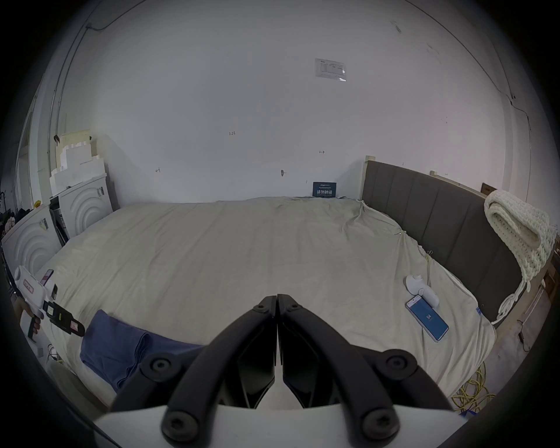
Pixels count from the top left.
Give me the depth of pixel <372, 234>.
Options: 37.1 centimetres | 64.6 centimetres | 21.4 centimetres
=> 64.6 centimetres
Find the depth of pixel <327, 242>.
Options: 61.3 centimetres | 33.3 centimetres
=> 61.3 centimetres
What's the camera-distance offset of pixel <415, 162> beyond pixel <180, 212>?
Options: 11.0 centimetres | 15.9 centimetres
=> 15.9 centimetres
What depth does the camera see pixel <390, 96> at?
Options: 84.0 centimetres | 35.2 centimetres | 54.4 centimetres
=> 84.0 centimetres
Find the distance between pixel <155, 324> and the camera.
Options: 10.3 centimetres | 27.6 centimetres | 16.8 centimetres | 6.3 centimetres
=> 27.6 centimetres
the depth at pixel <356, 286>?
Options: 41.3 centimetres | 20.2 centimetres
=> 41.3 centimetres
